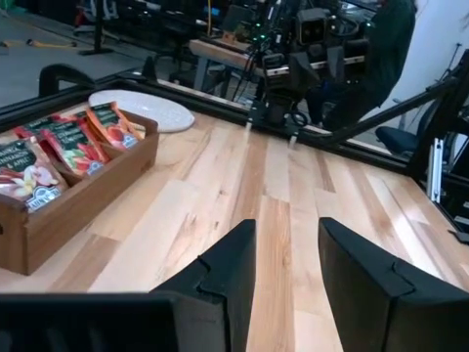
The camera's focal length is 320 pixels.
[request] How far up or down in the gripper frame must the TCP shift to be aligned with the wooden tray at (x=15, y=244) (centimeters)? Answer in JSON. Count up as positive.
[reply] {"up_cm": -7.1}
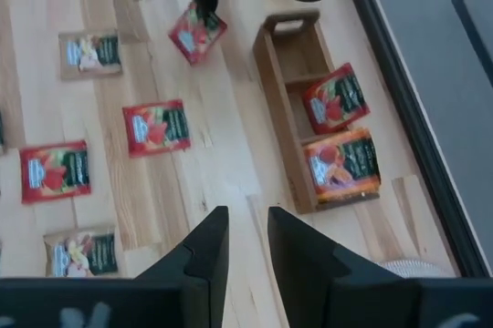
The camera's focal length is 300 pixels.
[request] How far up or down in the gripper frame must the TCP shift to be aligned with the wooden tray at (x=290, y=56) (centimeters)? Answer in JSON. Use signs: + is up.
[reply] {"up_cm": 5.4}
